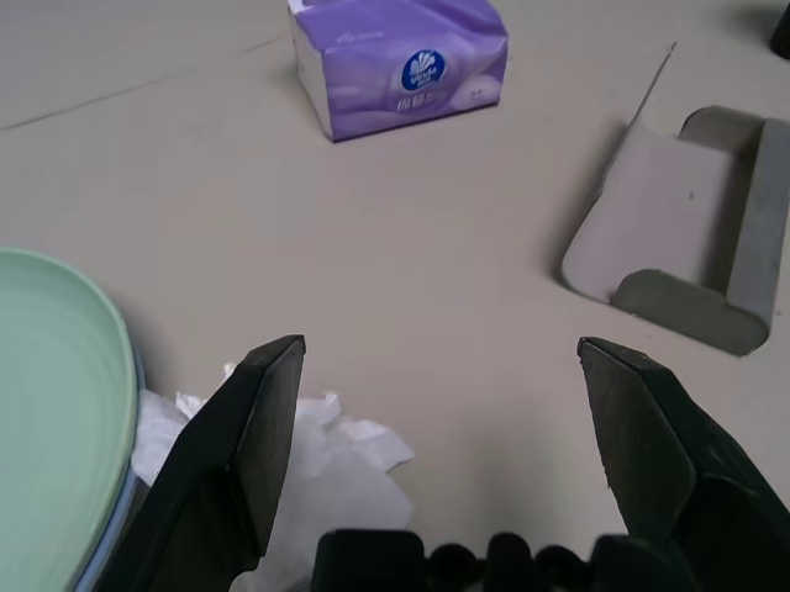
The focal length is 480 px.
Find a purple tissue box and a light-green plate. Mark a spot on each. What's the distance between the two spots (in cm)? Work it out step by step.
Purple tissue box: pixel (401, 63), depth ≈ 27.4 cm
Light-green plate: pixel (56, 408), depth ≈ 17.9 cm
Offset in the image plane ≈ 21.9 cm
Depth offset = 27.4 - 17.9 = 9.5 cm
Total distance = √(offset in the image plane² + depth offset²) = √(21.9² + 9.5²) = 23.9 cm
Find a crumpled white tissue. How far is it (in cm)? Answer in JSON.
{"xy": [324, 463], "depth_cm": 17.8}
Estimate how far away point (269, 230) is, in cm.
25.6
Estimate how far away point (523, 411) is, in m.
0.190
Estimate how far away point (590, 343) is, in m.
0.114
